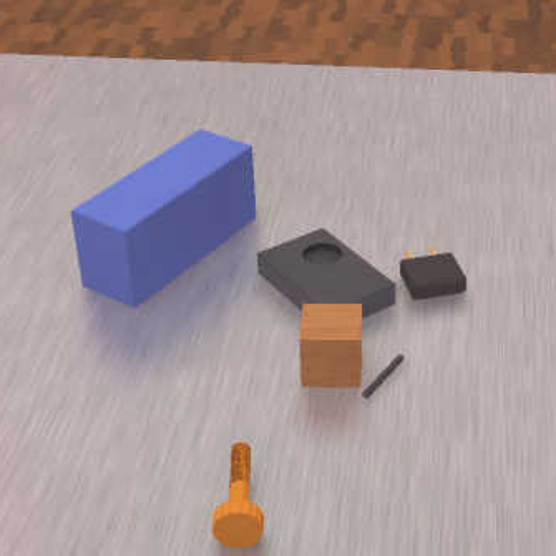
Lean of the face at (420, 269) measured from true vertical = 90 deg
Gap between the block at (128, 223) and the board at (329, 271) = 0.05 meters
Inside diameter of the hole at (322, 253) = 0.03 meters
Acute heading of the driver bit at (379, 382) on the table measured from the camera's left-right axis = 55 deg
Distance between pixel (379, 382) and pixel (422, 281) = 0.11 meters
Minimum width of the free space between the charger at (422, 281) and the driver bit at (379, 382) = 0.07 meters
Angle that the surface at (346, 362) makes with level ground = 90 deg
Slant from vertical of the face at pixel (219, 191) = 0 deg
